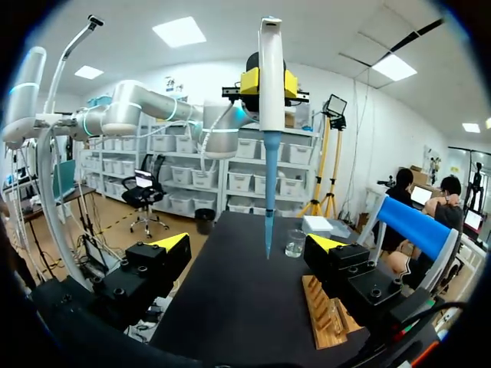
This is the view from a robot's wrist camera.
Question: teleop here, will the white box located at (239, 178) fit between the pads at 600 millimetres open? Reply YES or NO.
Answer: YES.

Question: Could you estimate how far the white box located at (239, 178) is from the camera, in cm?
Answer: 197.3 centimetres.

